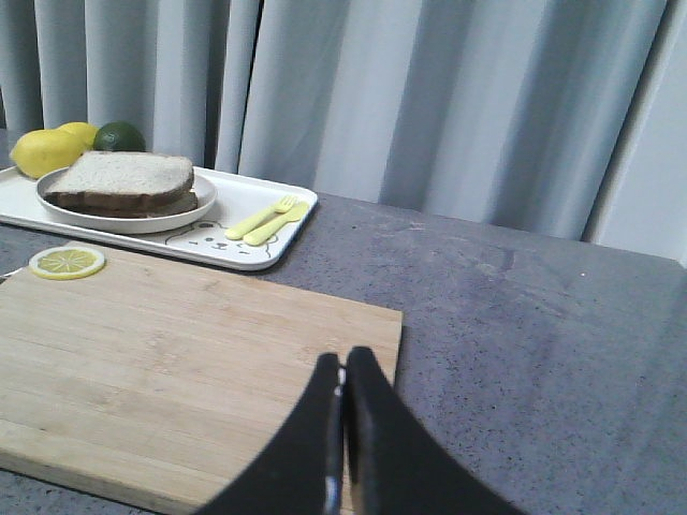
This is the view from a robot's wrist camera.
<question>How far is pixel (77, 298) away from pixel (336, 384), in inches?</question>
<answer>15.4</answer>
<question>How far does the camera sit from pixel (98, 392), in inches?</question>
<answer>13.3</answer>
<question>From this vantage point, how far off is pixel (615, 53), in inches?</question>
<answer>26.7</answer>
